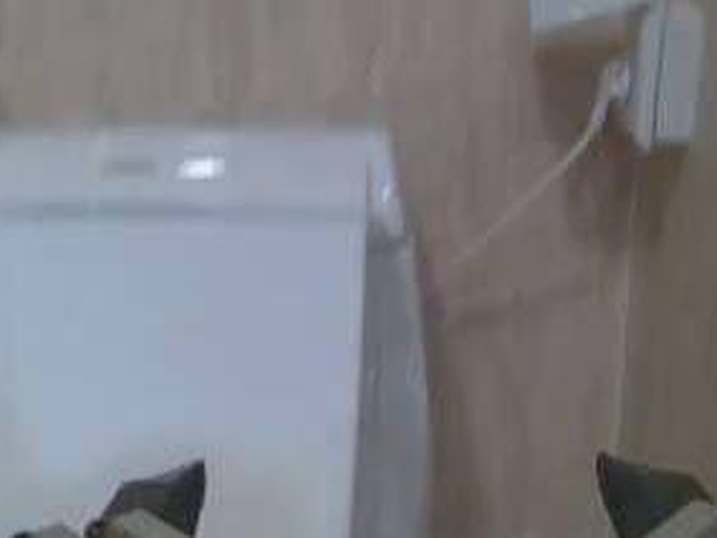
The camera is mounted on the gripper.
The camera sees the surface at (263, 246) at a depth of 57 cm.
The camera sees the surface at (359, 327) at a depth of 52 cm.
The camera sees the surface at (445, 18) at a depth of 82 cm.
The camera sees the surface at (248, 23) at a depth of 84 cm.
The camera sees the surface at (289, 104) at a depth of 85 cm.
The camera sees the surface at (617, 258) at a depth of 83 cm.
